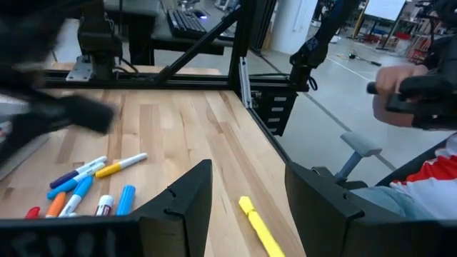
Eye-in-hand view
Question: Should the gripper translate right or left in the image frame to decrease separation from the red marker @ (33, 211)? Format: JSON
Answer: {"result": "left"}

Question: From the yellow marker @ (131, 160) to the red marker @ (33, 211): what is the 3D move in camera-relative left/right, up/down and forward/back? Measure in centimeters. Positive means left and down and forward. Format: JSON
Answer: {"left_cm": 8.3, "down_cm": 5.4, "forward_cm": -11.0}

